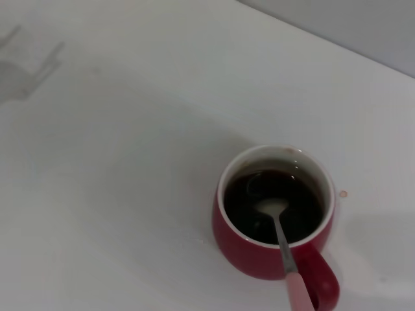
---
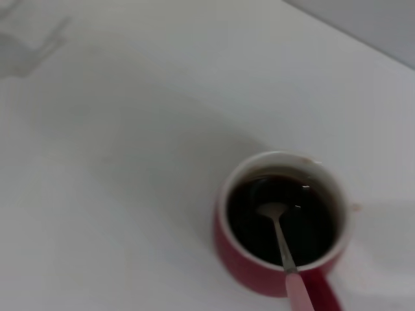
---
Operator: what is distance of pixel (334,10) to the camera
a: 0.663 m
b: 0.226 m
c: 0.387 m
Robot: c
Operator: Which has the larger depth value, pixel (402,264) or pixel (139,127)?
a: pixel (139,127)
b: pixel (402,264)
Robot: a
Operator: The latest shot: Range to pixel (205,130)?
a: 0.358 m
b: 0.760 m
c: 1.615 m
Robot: a
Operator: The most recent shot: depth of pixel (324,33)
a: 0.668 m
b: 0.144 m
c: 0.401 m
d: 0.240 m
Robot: c
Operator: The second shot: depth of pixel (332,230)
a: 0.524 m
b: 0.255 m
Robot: b
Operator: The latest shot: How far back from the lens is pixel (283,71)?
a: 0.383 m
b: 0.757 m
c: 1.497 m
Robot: a
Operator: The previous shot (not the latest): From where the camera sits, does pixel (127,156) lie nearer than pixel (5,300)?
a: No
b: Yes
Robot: a
